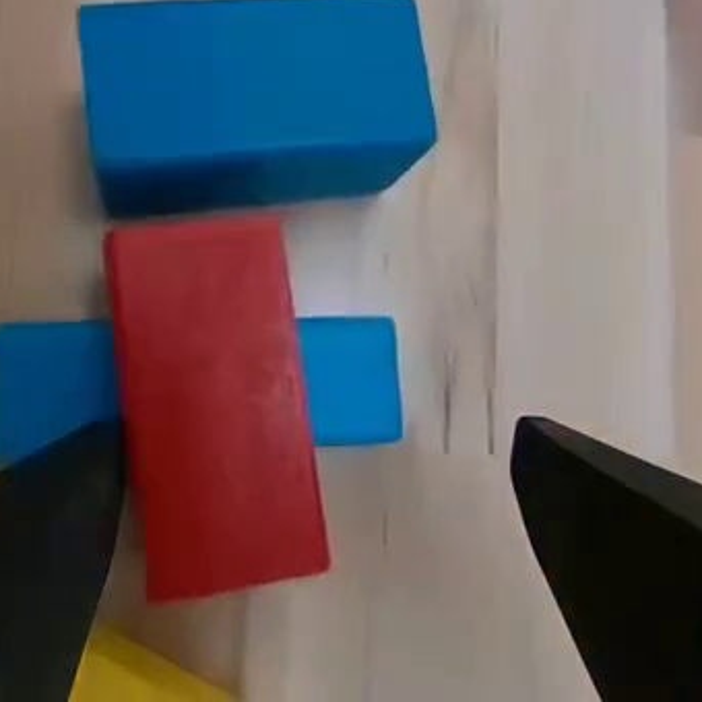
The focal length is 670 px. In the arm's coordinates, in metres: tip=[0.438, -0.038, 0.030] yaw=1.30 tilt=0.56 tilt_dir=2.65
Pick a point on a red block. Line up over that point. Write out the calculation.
Red block: at (211, 405)
Spot straight below the gripper: (319, 448)
Offset right in the image: about -0.017 m
Offset up in the image: about 0.007 m
Image right, in the arm's axes = (cos(yaw), sin(yaw)) = (cos(1.30), sin(1.30)) = (0.267, 0.964)
Image up, in the arm's axes = (-sin(yaw), cos(yaw)) = (-0.964, 0.267)
Move = offset right * image right + offset up * image up = -0.017 * (0.267, 0.964) + 0.007 * (-0.964, 0.267) = (-0.011, -0.015) m
Goal = tip + move = (0.438, -0.038) + (-0.011, -0.015) = (0.427, -0.053) m
Length of the move = sqrt((-0.011)^2 + (-0.015)^2) = 0.019 m
Lined up before the move (within 0.02 m)? 0.019 < 0.02, so yes
